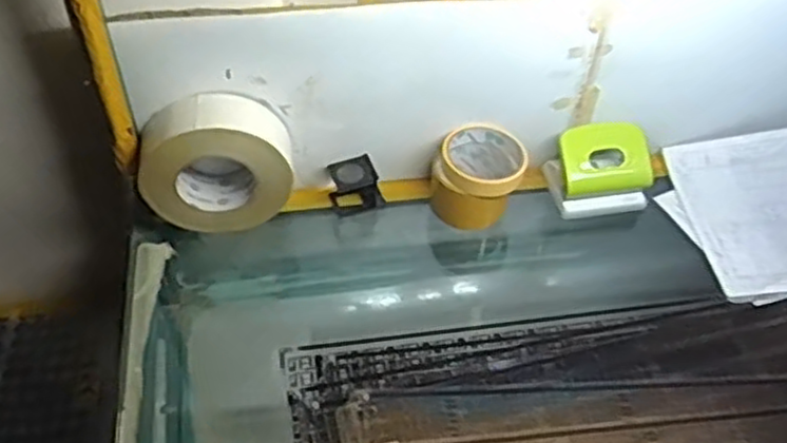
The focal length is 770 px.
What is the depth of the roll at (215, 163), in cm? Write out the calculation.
Endpoints: (137, 167), (292, 167)
True size ≈ 15.5 cm
Apparent size = 292 - 137 = 155 px
Depth = focal length · true size / apparent size = 770 · 15.5 / 155 = 77.0 cm
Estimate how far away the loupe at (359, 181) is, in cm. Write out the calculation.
Endpoints: (344, 160), (361, 212)
True size ≈ 6.0 cm
Apparent size = √((361 - 344)² + (212 - 160)²) = 55 px
Depth = focal length · true size / apparent size = 770 · 6.0 / 55 = 84.0 cm
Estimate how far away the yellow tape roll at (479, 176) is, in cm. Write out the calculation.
Endpoints: (479, 123), (479, 229)
True size ≈ 11.4 cm
Apparent size = 229 - 123 = 106 px
Depth = focal length · true size / apparent size = 770 · 11.4 / 106 = 82.8 cm
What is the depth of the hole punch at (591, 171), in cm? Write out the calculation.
Endpoints: (542, 170), (653, 171)
True size ≈ 12.3 cm
Apparent size = √((653 - 542)² + (171 - 170)²) = 111 px
Depth = focal length · true size / apparent size = 770 · 12.3 / 111 = 85.3 cm
